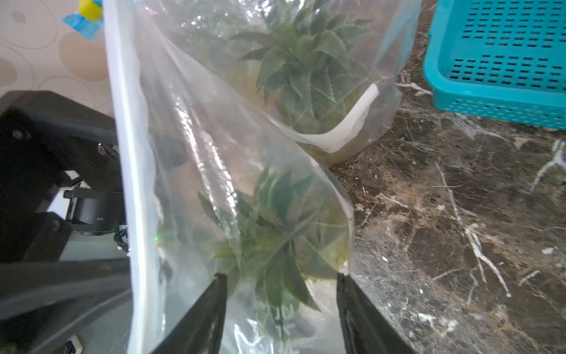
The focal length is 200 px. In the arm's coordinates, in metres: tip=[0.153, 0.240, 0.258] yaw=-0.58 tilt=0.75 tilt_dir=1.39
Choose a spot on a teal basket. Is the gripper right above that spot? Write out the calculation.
Teal basket: at (496, 59)
Going straight down, the gripper lands at: (334, 242)
Gap right in the picture ≈ 0.242 m
Gap up in the picture ≈ 0.249 m
Picture right, in the arm's axes = (cos(yaw), sin(yaw)) = (cos(-0.58), sin(-0.58)) = (0.836, -0.548)
Picture up, in the arm's axes = (-sin(yaw), cos(yaw)) = (0.548, 0.836)
Move = gap right * picture right + gap up * picture up = 0.242 * (0.836, -0.548) + 0.249 * (0.548, 0.836) = (0.339, 0.076) m
Goal = tip + move = (0.153, 0.240) + (0.339, 0.076) = (0.492, 0.316) m
Length of the move = sqrt(0.339^2 + 0.076^2) = 0.347 m
Lined up (within 0.02 m)? 0.347 >= 0.02, so no
